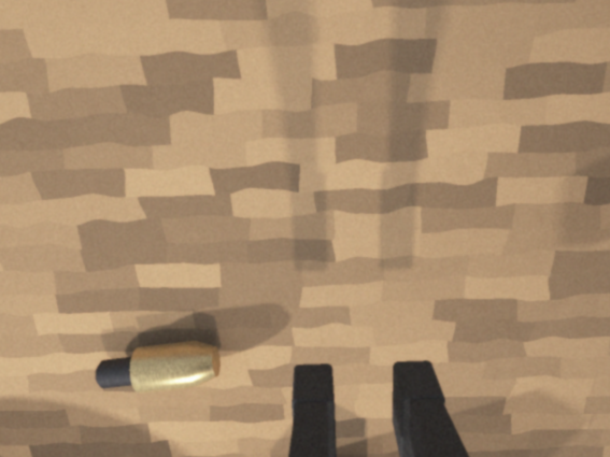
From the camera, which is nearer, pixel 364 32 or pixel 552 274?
pixel 364 32

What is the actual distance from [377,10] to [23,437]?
196 millimetres

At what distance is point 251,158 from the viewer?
0.480 feet

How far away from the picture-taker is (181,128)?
143 mm

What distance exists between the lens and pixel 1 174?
0.492ft

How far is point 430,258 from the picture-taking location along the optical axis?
0.515ft

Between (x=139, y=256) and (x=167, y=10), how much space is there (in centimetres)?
7.5

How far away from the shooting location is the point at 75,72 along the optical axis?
5.44 inches

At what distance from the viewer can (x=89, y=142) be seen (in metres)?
0.15

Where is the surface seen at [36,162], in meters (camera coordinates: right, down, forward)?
(-0.081, -0.020, 0.148)

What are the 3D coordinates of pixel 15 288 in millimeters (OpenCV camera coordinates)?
(-96, 20, 165)

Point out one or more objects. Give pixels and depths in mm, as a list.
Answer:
- plug (161, 368): 159 mm

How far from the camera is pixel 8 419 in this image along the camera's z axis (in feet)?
0.61

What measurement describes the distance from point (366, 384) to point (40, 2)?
0.15 metres

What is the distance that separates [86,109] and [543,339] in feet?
0.54

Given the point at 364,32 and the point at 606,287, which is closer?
the point at 364,32

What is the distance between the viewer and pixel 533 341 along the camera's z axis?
0.550ft
